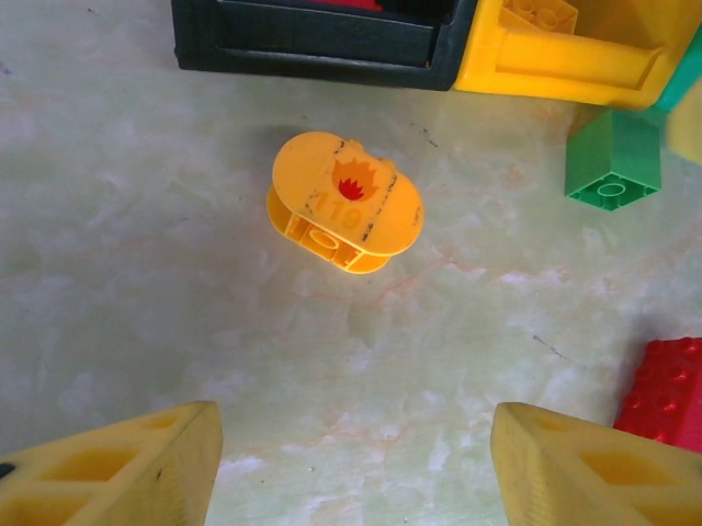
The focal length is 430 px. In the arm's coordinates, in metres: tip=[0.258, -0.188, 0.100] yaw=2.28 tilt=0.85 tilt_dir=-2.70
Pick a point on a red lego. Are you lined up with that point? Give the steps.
Red lego: at (661, 408)
Where the gripper would land, going straight down: (294, 396)
Error right in the image ≈ 0.164 m
Error up in the image ≈ -0.004 m
Image right, in the arm's axes = (cos(yaw), sin(yaw)) = (cos(2.28), sin(2.28)) = (-0.651, 0.759)
Image up, in the arm's axes = (-sin(yaw), cos(yaw)) = (-0.759, -0.651)
Move = error right · image right + error up · image up = 0.164 · (-0.651, 0.759) + (-0.004) · (-0.759, -0.651) = (-0.104, 0.127) m
Target = tip + move = (0.258, -0.188) + (-0.104, 0.127) = (0.154, -0.061) m
Distance to move = √((-0.104)² + 0.127²) = 0.164 m
Lined up (within 0.02 m)? 0.164 ≥ 0.02, so no
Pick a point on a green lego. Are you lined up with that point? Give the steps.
Green lego: at (612, 156)
Where the gripper would land, going straight down: (294, 396)
Error right in the image ≈ 0.146 m
Error up in the image ≈ 0.116 m
Image right, in the arm's axes = (cos(yaw), sin(yaw)) = (cos(2.28), sin(2.28)) = (-0.651, 0.759)
Image up, in the arm's axes = (-sin(yaw), cos(yaw)) = (-0.759, -0.651)
Move = error right · image right + error up · image up = 0.146 · (-0.651, 0.759) + 0.116 · (-0.759, -0.651) = (-0.183, 0.035) m
Target = tip + move = (0.258, -0.188) + (-0.183, 0.035) = (0.075, -0.153) m
Distance to move = √((-0.183)² + 0.035²) = 0.186 m
Lined up (within 0.02 m)? 0.186 ≥ 0.02, so no
